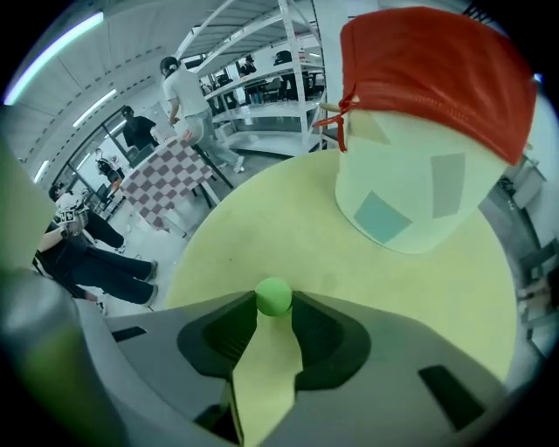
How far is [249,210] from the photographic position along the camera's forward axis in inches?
7.37

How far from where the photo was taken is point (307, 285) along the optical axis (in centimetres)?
12.1

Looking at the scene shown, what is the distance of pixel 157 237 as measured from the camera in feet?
4.293

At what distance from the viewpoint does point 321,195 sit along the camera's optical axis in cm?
18.2

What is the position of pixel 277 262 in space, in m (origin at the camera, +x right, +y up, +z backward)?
(0.000, -0.040, -0.139)

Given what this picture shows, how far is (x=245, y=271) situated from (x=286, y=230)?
0.068m

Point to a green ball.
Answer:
(273,295)

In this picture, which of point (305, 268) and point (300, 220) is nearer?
point (305, 268)

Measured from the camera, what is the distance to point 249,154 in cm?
183.9

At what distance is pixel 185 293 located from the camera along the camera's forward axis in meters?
0.133

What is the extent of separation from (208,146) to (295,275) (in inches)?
52.26

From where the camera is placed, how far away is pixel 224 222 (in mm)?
184

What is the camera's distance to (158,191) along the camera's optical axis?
76.5cm

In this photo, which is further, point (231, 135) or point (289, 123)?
point (231, 135)

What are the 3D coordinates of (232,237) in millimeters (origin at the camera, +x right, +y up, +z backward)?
(-58, -16, -166)

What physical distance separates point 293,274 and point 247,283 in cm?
4.9

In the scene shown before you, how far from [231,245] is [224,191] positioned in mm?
1444

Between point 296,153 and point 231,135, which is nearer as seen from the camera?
point 296,153
